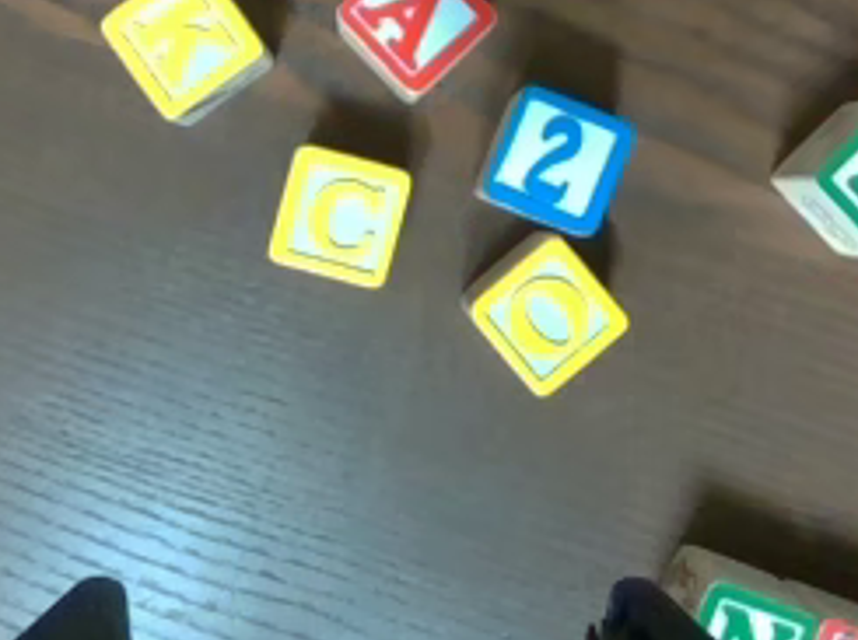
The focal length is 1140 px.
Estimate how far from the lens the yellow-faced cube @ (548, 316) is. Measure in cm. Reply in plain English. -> The yellow-faced cube @ (548, 316) sits about 28.0 cm away.
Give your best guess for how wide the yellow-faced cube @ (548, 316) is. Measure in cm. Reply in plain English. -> Somewhere near 2.9 cm.
